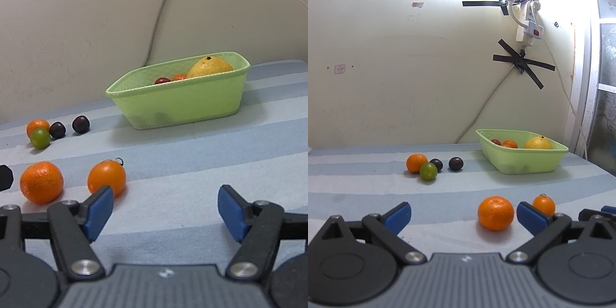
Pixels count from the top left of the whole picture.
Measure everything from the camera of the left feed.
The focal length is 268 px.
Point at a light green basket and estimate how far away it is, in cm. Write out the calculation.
Pixel: (182, 108)
Edges: (114, 102), (245, 81)
Size in the image = sqrt((245 - 114)^2 + (102 - 81)^2) = 133 px
Physical size ≈ 14.6 cm
Depth = focal length * physical size / size in the image = 268 * 14.6 / 133 = 29.4 cm
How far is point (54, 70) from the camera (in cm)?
49.9
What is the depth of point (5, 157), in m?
0.333
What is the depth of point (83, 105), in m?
0.494
